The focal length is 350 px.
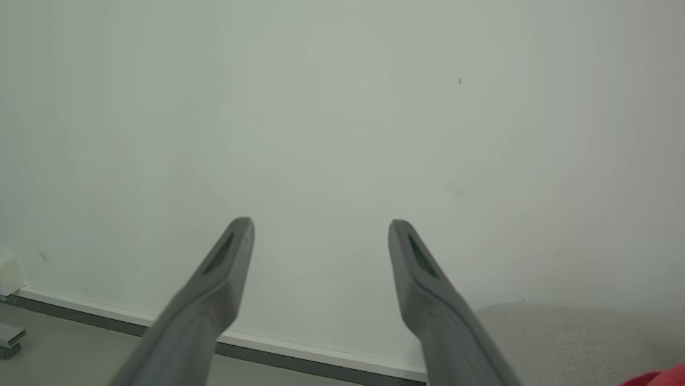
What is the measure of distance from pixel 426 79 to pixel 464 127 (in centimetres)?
8.8

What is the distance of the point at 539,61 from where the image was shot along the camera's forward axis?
0.47m

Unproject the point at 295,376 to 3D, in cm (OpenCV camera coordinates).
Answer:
(-10.4, 39.5, 72.3)

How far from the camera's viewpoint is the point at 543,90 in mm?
478

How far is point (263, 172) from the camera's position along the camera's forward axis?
0.60m

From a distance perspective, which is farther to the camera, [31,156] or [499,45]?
[31,156]

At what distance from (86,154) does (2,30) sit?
0.27 m

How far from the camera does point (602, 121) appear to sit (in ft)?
1.56

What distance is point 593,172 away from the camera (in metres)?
0.50

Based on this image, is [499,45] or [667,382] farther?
[499,45]

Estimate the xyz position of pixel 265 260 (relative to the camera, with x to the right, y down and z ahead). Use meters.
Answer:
(-0.153, 0.130, 0.663)

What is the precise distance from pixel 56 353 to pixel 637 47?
1.21 metres

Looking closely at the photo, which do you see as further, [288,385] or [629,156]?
[288,385]

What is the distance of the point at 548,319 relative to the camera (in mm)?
407

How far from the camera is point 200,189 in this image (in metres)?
0.63

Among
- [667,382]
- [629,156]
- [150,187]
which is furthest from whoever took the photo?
[150,187]

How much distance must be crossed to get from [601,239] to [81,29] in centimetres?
91.5

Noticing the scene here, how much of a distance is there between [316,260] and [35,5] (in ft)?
2.21

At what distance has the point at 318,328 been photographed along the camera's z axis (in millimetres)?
698

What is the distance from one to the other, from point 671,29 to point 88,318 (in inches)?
48.52

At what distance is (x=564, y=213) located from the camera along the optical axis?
0.53 metres

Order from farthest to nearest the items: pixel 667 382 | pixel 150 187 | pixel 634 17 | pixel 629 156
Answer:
1. pixel 150 187
2. pixel 629 156
3. pixel 634 17
4. pixel 667 382

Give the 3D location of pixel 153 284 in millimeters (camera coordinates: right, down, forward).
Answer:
(-427, 206, 746)
